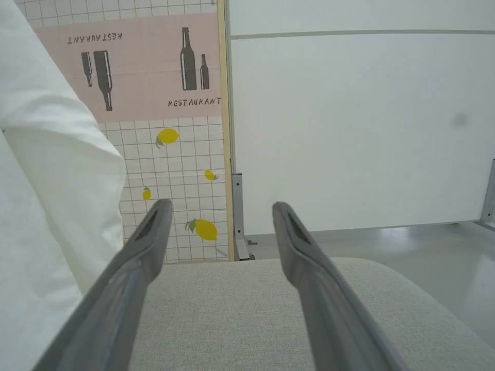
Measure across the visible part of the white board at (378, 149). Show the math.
Physical span ~ 78.0 cm
Edges: (374, 34), (382, 226)
Apparent span = sqrt((382 - 374)**2 + (226 - 34)**2) = 192 px
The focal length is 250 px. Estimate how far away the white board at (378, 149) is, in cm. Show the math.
Depth = focal length * physical span / apparent span = 250 * 78.0 / 192 = 101.6 cm
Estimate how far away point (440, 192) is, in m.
1.05
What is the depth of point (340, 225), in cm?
110.8
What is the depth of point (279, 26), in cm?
91.7
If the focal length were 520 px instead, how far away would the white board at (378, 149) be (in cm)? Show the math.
Depth = focal length * physical span / apparent span = 520 * 78.0 / 192 = 211.2 cm
